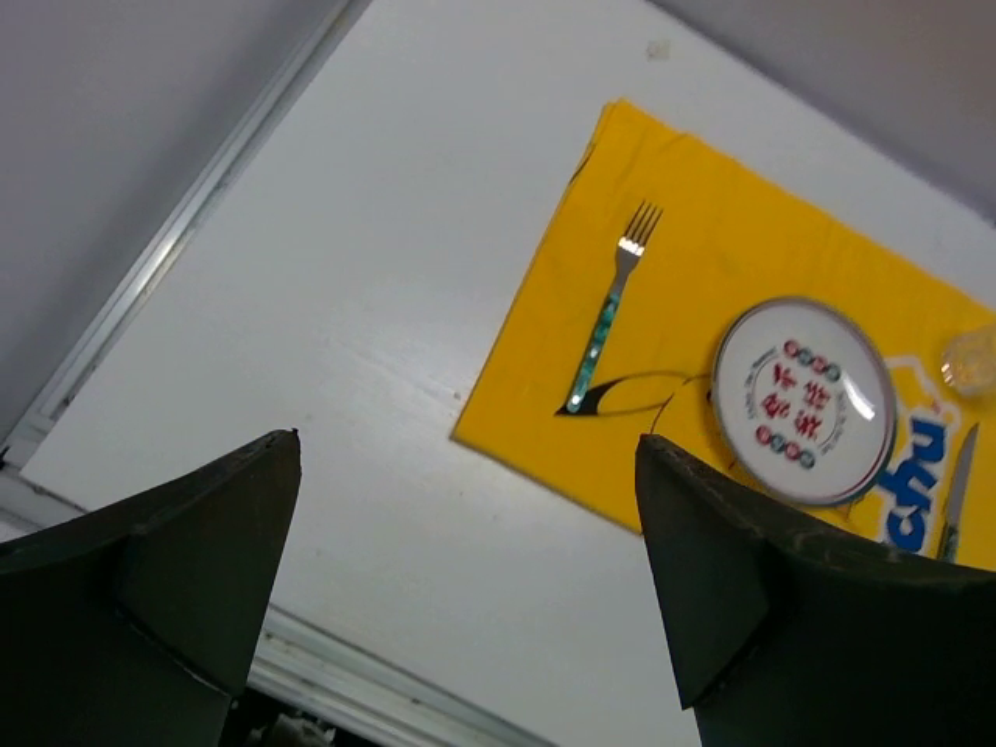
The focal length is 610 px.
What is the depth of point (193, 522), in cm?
9.7
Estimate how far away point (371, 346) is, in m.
0.509
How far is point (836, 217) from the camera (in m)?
0.648
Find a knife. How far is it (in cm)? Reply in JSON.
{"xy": [962, 467], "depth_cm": 61.0}
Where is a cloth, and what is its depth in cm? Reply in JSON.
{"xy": [735, 245], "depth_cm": 60.7}
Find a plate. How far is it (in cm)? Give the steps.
Location: (803, 397)
Edge pixels: (730, 327), (877, 473)
Size in the image = √((877 − 730)² + (473 − 327)²) = 207 px
Physical size ≈ 19.8 cm
Distance = focal length × physical size ÷ size in the image = 610 × 19.8 ÷ 207 = 58.3 cm
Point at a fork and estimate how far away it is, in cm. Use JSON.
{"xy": [631, 245], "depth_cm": 58.1}
